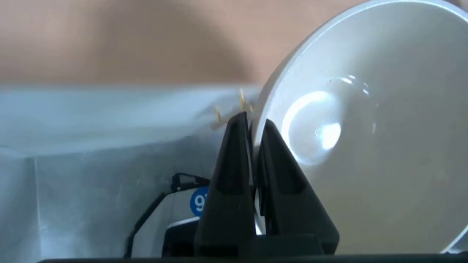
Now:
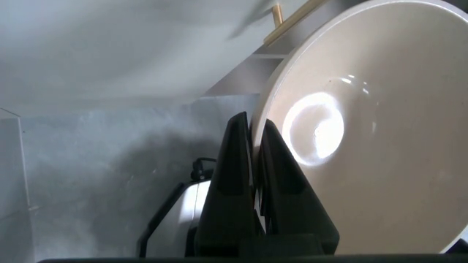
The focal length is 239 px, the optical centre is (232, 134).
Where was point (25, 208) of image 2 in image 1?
[37, 228]
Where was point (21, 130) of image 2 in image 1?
[36, 164]
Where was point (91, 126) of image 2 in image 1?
[92, 160]
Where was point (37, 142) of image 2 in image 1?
[48, 174]
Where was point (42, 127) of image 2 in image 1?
[53, 161]
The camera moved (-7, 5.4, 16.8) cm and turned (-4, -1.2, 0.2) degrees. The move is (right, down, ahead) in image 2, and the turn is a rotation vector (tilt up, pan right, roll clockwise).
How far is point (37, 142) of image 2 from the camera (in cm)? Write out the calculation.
Match in image 1: (48, 174)
Lens distortion: small
With the camera's turn undone = (48, 174) rotated by (4, 1.2, -0.2) degrees = (58, 157)
Parallax in x = 58 - 37 = 21 px
Pixels from centre = 58 - 232 = -174 px
Depth = (focal length * move right - pixels from centre * move ahead) / parallax = (239 * (-7) - (-174) * 16.8) / 21 = (-1673 - (-2923.2)) / 21 = 1250.2 / 21 = 59.5 cm
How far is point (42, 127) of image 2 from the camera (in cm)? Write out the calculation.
Match in image 1: (53, 161)
Lens distortion: small
With the camera's turn undone = (53, 161) rotated by (4, 1.2, -0.2) degrees = (62, 145)
Parallax in x = 62 - 42 = 20 px
Pixels from centre = 62 - 232 = -170 px
Depth = (focal length * move right - pixels from centre * move ahead) / parallax = (239 * (-7) - (-170) * 16.8) / 20 = (-1673 - (-2856)) / 20 = 1183 / 20 = 59.1 cm
